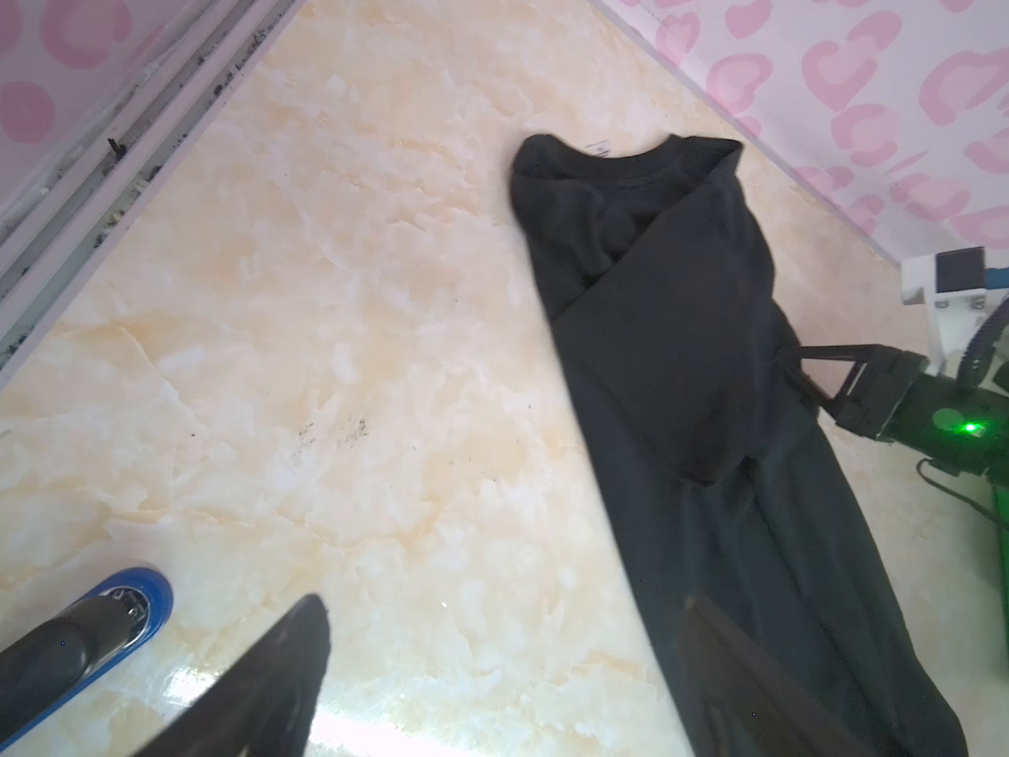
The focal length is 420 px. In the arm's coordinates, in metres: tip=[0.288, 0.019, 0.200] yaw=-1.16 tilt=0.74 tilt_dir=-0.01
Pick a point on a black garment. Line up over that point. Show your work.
Black garment: at (736, 522)
Where the gripper would land: (392, 523)
Gap right in the image ≈ 0.284 m
Gap up in the image ≈ -0.010 m
Image right, in the arm's axes = (cos(yaw), sin(yaw)) = (cos(-1.16), sin(-1.16)) = (0.399, -0.917)
Image up, in the arm's axes = (-sin(yaw), cos(yaw)) = (0.917, 0.399)
Move = gap right · image right + gap up · image up = 0.284 · (0.399, -0.917) + (-0.010) · (0.917, 0.399) = (0.104, -0.264) m
New position = tip + move = (0.288, 0.019) + (0.104, -0.264) = (0.392, -0.245) m
Distance to move = √(0.104² + (-0.264)²) = 0.284 m
Lined up before moving (within 0.02 m)? 0.284 ≥ 0.02, so no
